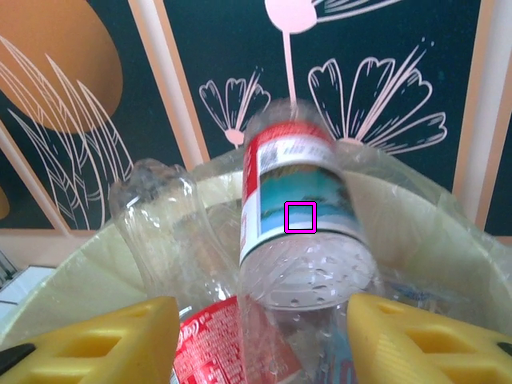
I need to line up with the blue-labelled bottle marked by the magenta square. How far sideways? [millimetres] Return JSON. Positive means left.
{"left_mm": -17}
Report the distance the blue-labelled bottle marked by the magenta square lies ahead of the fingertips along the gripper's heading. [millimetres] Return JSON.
{"result_mm": 50}
